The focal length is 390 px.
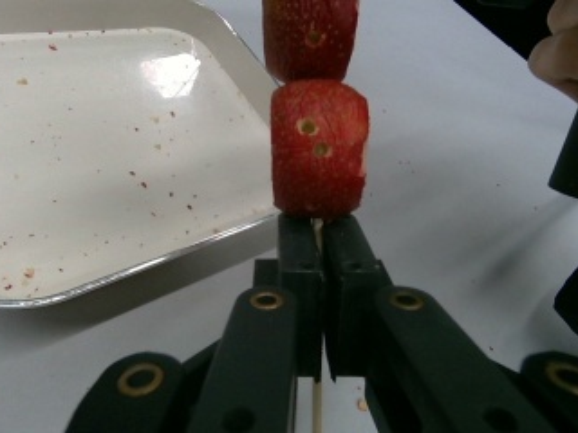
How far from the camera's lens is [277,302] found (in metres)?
0.07

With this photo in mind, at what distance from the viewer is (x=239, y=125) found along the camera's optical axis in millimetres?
192

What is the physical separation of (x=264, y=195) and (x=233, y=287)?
0.05 m

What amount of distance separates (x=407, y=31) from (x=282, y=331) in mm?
352

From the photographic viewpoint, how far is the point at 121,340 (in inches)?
4.74

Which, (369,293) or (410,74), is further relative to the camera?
(410,74)

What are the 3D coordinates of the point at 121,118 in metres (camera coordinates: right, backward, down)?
(-0.073, -0.168, -0.043)

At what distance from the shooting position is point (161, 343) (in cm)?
12.4

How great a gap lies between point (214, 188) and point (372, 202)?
8.2cm

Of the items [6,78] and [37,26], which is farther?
[37,26]

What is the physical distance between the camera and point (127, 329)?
0.12 meters

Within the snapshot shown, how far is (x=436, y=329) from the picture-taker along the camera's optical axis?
63mm

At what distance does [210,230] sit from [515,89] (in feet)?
1.08

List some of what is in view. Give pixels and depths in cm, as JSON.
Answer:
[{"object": "thin pale wooden skewer", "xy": [316, 231], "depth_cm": 9.4}]

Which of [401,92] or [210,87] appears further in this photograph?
[401,92]

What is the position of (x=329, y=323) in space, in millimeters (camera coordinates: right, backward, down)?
(8, -81, 22)

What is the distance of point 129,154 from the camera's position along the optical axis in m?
0.16

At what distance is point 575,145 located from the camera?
0.497 ft
